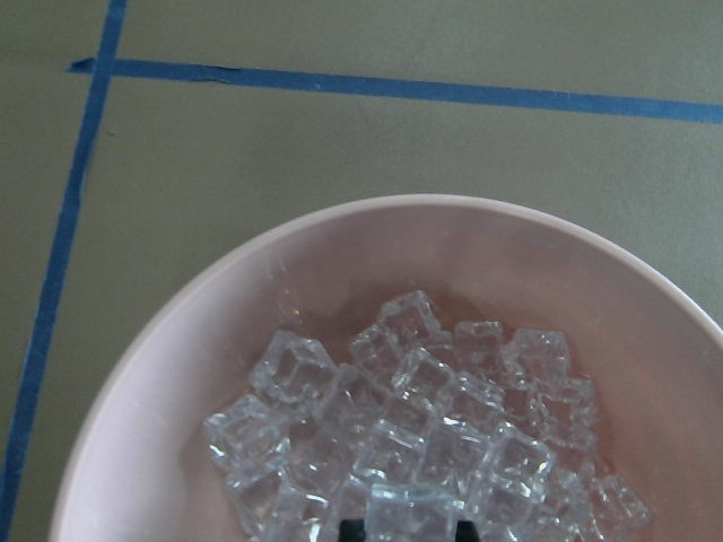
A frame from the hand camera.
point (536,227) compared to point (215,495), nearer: point (536,227)
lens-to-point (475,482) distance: 18 cm
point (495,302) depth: 20 cm
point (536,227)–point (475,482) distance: 9 cm
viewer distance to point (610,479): 19 cm
